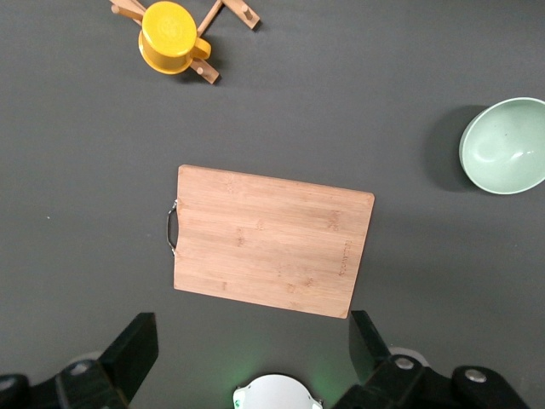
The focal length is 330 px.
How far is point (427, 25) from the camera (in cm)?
47.2
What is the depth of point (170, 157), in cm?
56.4
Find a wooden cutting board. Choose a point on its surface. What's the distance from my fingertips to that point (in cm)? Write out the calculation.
Where the fingertips would meet: at (254, 333), depth ≈ 16.4 cm
Wooden cutting board: at (271, 242), depth ≈ 58.0 cm
Ahead = object depth − fingertip depth = 58.0 − 16.4 = 41.6 cm
Right of the fingertips ≈ 0.4 cm
Down from the fingertips ≈ -0.2 cm
Total distance = √(ahead² + right² + down²) = √(41.6² + 0.4² + (-0.2)²) = 41.6 cm
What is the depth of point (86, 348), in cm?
69.9
